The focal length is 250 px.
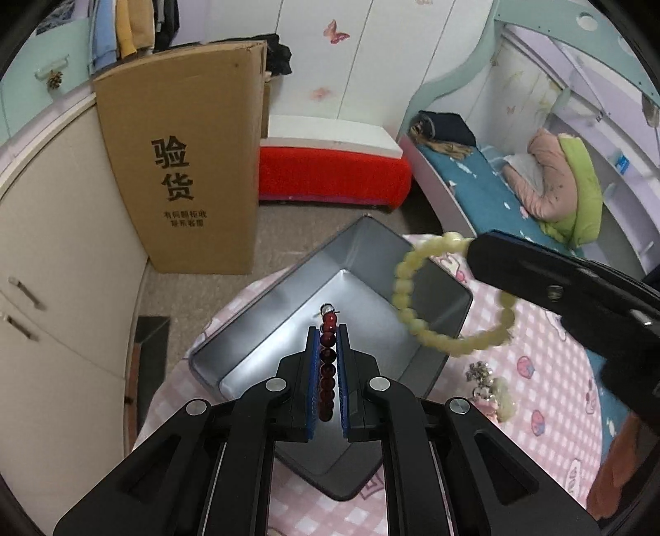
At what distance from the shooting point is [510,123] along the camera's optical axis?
1.18m

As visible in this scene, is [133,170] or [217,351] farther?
[133,170]

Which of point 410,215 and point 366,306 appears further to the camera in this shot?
point 410,215

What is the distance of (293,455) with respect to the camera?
130 millimetres

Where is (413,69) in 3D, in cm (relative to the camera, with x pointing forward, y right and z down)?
(95.0, 46.3, -107.9)

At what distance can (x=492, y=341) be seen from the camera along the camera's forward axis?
89 mm

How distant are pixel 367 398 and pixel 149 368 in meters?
0.96

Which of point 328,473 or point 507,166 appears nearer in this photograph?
point 328,473

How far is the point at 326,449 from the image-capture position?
0.14 metres

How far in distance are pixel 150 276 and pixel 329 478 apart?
1104mm

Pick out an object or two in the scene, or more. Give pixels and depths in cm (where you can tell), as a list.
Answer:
- red bench (330, 173): 109.4 cm
- open silver metal tin (289, 305)
- bed (512, 201): 104.5 cm
- pale yellow bead bracelet (413, 297)
- pink checked cloth (536, 371)
- tall cardboard box (186, 165): 57.9 cm

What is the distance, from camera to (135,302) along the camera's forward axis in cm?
76.9

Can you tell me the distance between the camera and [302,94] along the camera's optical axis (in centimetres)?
105.2

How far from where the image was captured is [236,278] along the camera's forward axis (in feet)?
3.30

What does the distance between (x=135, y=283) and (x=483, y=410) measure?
105.1cm

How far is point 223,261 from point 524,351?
3.165ft

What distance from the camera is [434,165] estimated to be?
1.04m

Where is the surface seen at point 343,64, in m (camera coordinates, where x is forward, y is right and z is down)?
(0.934, 0.089, -1.029)
